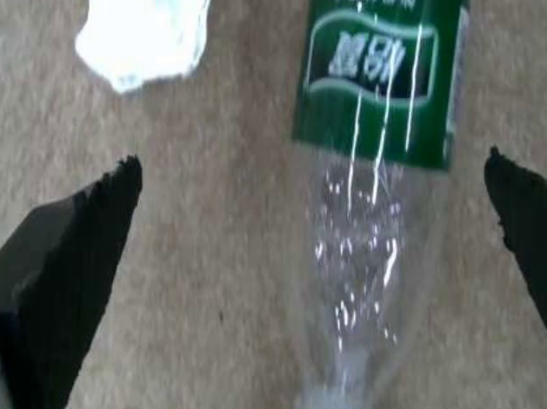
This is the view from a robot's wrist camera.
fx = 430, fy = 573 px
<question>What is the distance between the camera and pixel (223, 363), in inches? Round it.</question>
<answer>around 7 in</answer>
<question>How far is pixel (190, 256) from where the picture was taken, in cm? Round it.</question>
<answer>around 18 cm</answer>
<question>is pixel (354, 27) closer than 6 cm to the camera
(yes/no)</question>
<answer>no</answer>
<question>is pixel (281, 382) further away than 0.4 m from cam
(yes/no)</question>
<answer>no</answer>
